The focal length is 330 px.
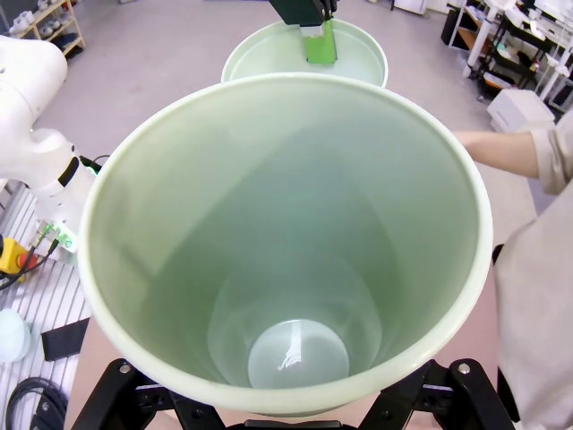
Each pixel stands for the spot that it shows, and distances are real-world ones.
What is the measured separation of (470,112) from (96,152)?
2469 millimetres

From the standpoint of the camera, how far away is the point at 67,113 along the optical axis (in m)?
1.84

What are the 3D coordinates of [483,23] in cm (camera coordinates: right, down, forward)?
(141.8, -146.0, 176.7)

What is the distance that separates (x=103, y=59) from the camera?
7.147 feet

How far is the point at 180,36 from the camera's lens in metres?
2.30

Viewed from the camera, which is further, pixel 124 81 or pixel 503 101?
pixel 124 81

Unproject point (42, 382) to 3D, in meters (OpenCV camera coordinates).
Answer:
(-0.478, 0.308, 0.438)

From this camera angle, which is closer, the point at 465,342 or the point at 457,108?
the point at 465,342

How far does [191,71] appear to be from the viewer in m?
2.04

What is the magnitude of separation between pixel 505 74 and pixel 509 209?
1294 millimetres

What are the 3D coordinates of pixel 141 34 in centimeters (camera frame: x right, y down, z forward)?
(-133.3, -168.3, 235.8)

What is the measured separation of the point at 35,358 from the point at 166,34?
8.888 feet

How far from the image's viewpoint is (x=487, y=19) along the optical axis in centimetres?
172.5

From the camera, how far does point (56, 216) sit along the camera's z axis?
19.98 inches

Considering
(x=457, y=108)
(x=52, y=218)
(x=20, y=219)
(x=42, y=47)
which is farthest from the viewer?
(x=457, y=108)

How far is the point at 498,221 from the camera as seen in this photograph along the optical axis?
1527 mm

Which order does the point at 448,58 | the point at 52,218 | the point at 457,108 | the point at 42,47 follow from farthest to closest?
the point at 448,58 → the point at 457,108 → the point at 52,218 → the point at 42,47

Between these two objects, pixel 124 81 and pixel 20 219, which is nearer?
pixel 20 219

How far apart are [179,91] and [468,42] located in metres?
2.31

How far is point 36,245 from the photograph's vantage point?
52.6 cm

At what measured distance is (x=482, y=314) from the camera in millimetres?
404

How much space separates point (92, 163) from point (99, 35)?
2.84 meters

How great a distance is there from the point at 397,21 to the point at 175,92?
7.262ft
